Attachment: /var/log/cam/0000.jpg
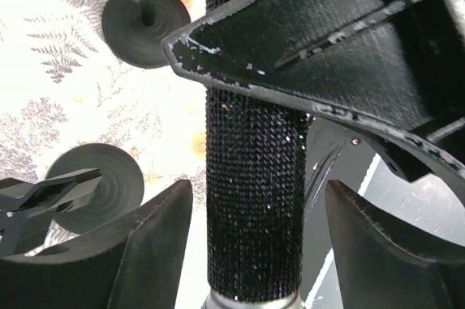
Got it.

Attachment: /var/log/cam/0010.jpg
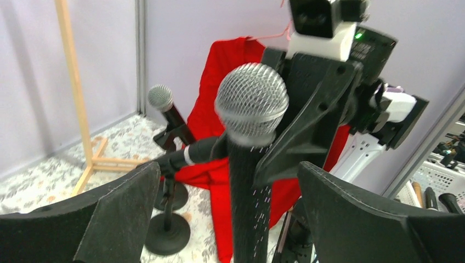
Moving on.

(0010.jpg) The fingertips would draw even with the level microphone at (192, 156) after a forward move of 6 inches.
